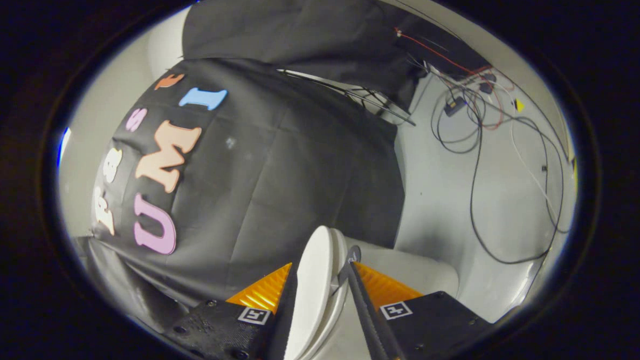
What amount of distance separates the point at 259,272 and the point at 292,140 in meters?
0.566

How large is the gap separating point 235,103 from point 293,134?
1.070ft

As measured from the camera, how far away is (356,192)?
24.08 inches

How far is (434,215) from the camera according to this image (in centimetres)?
37.0

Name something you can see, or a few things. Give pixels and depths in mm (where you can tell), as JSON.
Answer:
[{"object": "toilet lid", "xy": [312, 291]}, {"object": "floor", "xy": [443, 194], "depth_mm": 361}, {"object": "booth cloth", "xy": [276, 177], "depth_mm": 579}]

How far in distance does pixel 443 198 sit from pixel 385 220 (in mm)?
288

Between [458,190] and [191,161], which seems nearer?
[458,190]

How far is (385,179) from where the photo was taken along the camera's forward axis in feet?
2.092

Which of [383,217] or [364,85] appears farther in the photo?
[364,85]

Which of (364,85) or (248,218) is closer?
(248,218)

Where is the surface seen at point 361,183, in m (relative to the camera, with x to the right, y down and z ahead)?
(0.151, 0.013, 0.621)

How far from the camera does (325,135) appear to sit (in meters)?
0.637

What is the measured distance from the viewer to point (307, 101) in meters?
0.661

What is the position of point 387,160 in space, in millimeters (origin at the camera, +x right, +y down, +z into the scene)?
(273, -95, 662)

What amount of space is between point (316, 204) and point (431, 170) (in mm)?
395

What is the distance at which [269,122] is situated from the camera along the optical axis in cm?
61.4

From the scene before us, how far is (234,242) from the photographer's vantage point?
521 millimetres

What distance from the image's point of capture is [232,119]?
0.605 m
